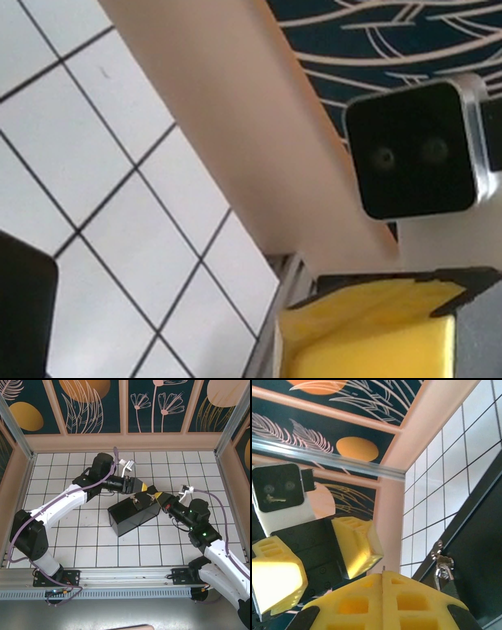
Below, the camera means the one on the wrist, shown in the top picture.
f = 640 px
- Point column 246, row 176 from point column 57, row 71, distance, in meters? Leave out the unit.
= 0.253
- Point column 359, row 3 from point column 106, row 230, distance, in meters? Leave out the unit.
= 0.304
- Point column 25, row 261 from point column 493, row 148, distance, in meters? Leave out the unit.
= 0.147
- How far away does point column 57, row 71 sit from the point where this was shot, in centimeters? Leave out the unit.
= 51.0
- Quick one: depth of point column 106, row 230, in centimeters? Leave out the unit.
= 48.8
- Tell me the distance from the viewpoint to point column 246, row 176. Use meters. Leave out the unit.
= 0.705
